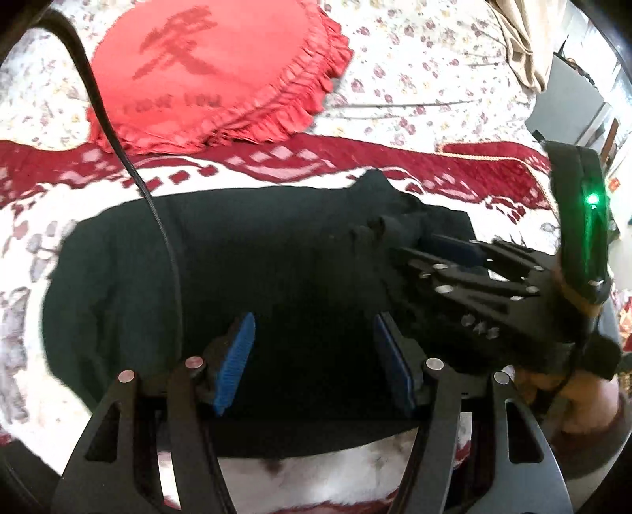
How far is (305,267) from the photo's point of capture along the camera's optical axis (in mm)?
156

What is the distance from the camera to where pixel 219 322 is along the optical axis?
124 millimetres

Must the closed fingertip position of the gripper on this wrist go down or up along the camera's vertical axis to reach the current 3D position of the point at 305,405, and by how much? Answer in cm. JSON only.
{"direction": "down", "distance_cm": 4.6}

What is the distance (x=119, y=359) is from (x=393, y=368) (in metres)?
0.140

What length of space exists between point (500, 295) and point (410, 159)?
1.023ft

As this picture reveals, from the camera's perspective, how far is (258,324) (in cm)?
13.1

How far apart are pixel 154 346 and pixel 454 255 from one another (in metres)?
0.218

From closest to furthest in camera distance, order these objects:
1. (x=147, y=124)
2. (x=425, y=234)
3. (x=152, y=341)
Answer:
(x=152, y=341) → (x=425, y=234) → (x=147, y=124)

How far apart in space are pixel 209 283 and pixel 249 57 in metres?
0.277

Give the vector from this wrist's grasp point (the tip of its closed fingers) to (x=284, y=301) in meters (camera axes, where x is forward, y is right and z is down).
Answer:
(0.011, -0.016, -0.010)

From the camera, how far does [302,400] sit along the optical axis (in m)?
0.119

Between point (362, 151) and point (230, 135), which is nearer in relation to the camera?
point (230, 135)

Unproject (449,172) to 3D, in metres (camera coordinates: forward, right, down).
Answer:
(0.347, 0.231, -0.146)

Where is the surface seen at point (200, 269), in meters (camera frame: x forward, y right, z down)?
(0.133, -0.067, 0.006)

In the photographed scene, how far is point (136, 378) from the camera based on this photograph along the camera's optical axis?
0.061 meters

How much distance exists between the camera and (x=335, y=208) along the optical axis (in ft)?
0.626

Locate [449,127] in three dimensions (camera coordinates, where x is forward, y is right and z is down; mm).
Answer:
(435, 312, -300)

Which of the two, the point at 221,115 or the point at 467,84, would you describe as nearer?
the point at 221,115

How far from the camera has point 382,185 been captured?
0.705ft

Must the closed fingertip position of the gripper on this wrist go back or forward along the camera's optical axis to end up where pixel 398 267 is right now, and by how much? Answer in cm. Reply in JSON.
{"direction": "forward", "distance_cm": 3.3}

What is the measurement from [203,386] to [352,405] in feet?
0.304

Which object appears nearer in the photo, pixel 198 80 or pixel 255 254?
pixel 255 254

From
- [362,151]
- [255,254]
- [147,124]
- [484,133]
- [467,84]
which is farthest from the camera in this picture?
[484,133]

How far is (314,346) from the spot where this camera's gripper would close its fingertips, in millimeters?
15

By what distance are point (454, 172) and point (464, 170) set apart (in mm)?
46

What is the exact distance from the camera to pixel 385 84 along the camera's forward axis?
1.188ft

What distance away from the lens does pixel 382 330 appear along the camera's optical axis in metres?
0.100
